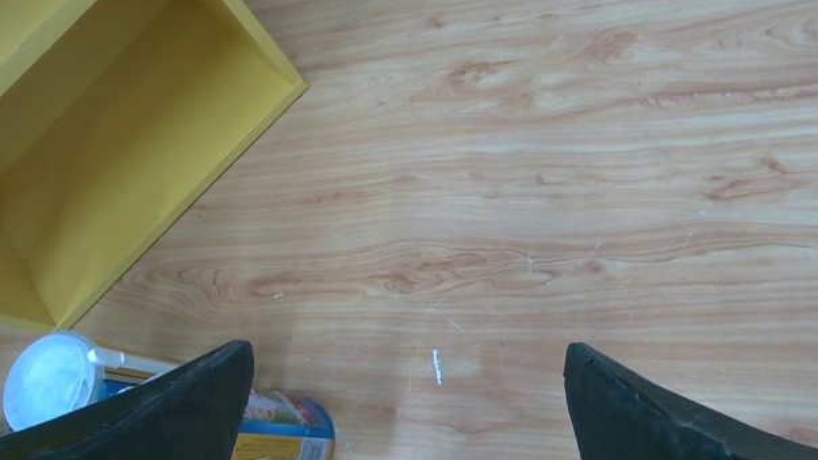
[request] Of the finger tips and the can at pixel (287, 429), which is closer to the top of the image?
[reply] The finger tips are nearer the top of the image than the can at pixel (287, 429).
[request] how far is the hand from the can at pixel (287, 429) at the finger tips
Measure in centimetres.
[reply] The can at pixel (287, 429) is located 21.4 cm from the end effector's fingertips.
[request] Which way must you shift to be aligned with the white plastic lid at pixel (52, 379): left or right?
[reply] Relative to the end effector, the white plastic lid at pixel (52, 379) falls on the left.
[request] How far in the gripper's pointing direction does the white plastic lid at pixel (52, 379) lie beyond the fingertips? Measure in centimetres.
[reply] Measured along the approach axis, the fingertips are short of the white plastic lid at pixel (52, 379) by 7.7 cm.
